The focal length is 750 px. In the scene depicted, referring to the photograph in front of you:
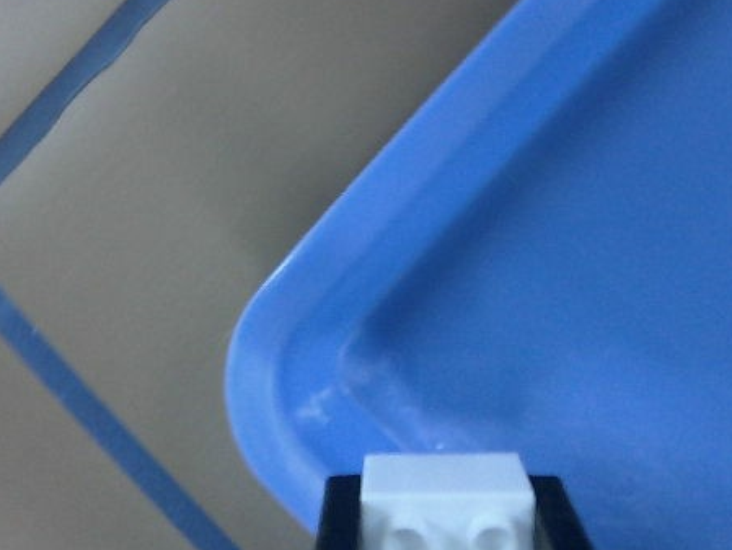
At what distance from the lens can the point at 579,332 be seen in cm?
21.7

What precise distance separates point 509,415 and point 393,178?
0.08m

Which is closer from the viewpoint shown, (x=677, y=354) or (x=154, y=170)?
(x=677, y=354)

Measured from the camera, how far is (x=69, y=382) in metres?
0.25

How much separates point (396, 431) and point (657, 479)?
0.08 meters

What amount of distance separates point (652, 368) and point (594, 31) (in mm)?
98

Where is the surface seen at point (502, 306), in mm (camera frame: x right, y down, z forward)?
(40, 9, 220)

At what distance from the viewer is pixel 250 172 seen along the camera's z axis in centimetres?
23.2

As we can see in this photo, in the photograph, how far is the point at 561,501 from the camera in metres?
0.14

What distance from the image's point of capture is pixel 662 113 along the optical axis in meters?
0.21

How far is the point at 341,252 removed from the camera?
8.47 inches

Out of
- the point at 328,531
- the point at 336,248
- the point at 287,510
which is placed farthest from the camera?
the point at 287,510

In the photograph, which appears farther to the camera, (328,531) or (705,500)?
(705,500)

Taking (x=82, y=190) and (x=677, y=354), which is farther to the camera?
(x=82, y=190)

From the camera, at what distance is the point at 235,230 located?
234 mm

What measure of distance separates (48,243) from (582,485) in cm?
18.1

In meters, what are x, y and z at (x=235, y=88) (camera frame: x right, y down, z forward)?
(-0.040, -0.057, 0.231)

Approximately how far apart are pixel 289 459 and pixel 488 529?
9.2 cm

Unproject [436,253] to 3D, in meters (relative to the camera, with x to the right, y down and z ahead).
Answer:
(0.021, -0.006, 0.222)

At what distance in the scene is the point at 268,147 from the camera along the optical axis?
23.0 centimetres

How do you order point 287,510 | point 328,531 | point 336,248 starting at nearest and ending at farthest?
point 328,531, point 336,248, point 287,510

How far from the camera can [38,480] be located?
252mm

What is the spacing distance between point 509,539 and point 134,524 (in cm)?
15.0
